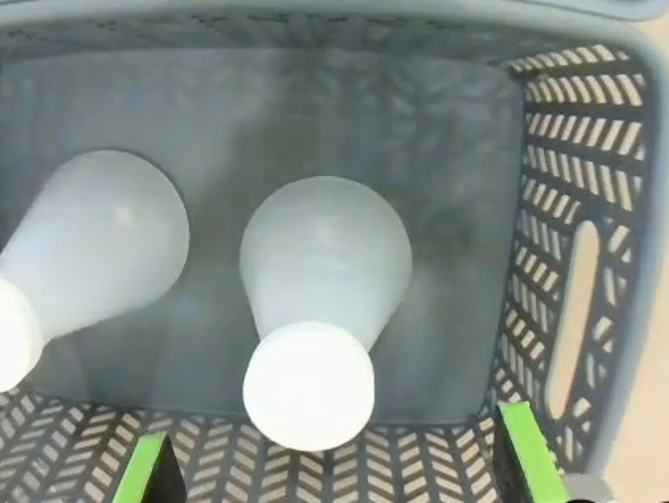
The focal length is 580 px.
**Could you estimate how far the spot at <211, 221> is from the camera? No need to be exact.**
29 centimeters

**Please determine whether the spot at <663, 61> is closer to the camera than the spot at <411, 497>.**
yes

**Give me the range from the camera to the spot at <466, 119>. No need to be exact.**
27 centimeters

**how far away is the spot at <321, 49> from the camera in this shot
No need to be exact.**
26 centimeters

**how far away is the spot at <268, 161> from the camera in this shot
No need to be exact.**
28 centimeters

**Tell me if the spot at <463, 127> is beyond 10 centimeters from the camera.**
yes

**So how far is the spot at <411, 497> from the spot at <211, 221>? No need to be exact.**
17 centimeters

